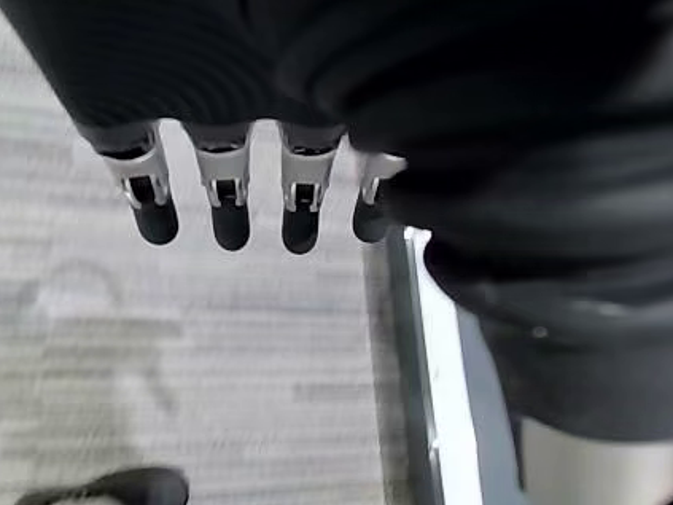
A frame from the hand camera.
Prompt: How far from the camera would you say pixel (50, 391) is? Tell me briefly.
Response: Somewhere near 53.0 centimeters.

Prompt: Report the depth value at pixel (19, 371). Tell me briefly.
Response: It's roughly 52.6 centimeters from the lens.

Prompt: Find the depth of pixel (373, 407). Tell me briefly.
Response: 66.0 centimeters, roughly.

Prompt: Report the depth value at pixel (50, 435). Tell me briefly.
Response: Maybe 51.6 centimeters.

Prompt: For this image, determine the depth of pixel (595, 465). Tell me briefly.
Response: About 8.7 centimeters.

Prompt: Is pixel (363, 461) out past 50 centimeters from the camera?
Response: yes

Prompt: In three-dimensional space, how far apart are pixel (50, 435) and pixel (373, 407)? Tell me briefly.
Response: It's about 40.0 centimeters.

